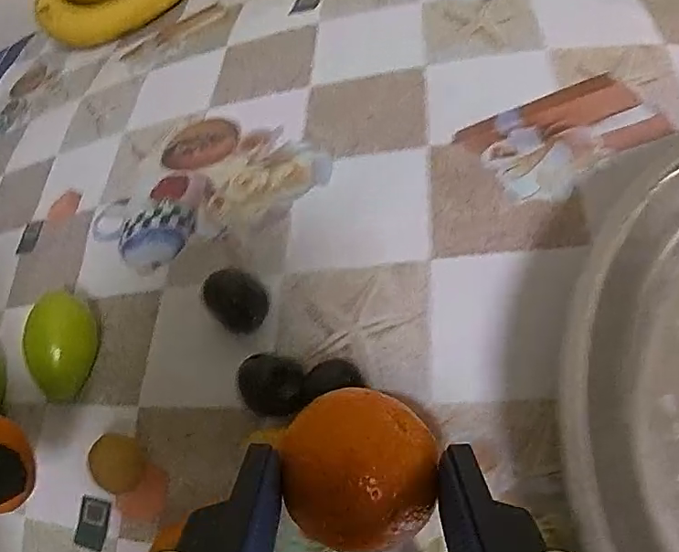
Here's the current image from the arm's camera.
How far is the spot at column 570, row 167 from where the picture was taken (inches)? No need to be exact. 9 inches
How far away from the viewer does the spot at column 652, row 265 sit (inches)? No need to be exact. 7 inches
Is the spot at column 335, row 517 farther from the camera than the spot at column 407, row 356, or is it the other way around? The spot at column 407, row 356
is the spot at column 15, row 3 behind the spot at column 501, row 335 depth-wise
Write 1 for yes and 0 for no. 1
